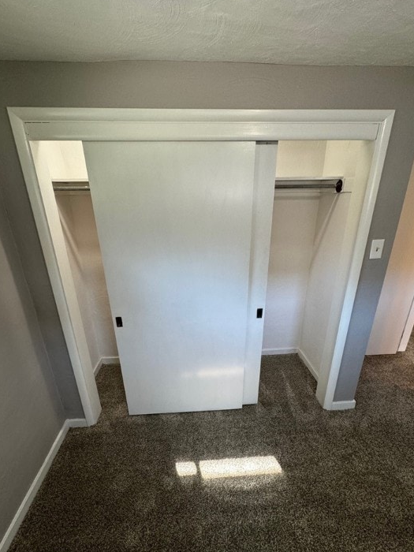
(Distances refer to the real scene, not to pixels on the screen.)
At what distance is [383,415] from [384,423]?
0.07 meters

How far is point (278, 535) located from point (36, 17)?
2382mm

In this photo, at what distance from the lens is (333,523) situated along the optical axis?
1.15 metres

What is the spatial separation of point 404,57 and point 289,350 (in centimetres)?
226

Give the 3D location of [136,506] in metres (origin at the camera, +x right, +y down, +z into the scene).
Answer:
(-0.38, 1.26, 1.21)

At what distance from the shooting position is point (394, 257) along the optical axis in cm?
207

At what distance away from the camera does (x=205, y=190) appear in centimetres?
126

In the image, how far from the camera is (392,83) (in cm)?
116

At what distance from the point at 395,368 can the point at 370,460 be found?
44.7 inches

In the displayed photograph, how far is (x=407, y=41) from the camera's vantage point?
95 cm

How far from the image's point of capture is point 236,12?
784 millimetres

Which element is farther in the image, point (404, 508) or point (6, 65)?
point (404, 508)

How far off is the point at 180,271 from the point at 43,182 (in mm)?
879

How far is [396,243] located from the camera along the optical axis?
2.03 metres

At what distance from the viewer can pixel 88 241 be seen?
192cm

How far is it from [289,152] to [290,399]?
2.04m

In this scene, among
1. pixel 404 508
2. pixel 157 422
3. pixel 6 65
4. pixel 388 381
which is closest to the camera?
pixel 6 65

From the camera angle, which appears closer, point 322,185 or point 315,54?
point 315,54

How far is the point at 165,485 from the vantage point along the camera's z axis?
4.29 ft

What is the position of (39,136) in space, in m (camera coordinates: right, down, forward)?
(-0.82, -0.68, 1.11)

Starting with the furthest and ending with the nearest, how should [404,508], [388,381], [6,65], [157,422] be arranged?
1. [388,381]
2. [157,422]
3. [404,508]
4. [6,65]

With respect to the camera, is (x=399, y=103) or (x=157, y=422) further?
(x=157, y=422)

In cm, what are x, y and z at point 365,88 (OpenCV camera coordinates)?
(79, -94, 116)
